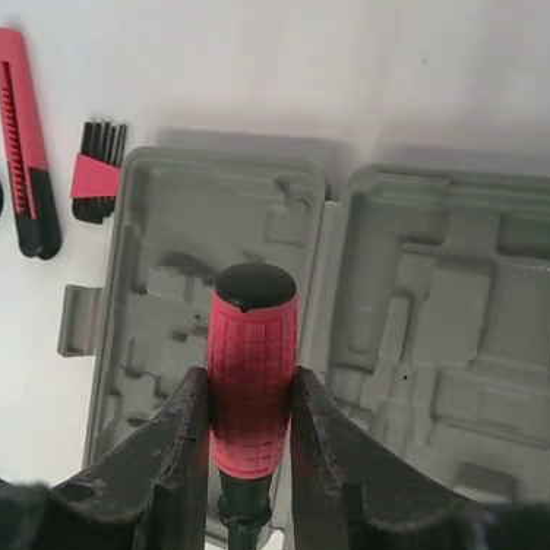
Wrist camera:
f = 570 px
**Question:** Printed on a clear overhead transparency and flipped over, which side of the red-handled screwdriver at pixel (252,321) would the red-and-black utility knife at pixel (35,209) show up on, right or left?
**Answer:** right

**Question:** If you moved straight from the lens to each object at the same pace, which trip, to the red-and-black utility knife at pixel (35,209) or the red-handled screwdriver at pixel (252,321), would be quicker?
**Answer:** the red-handled screwdriver

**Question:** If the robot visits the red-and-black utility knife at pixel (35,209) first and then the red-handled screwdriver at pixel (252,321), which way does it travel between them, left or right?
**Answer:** right

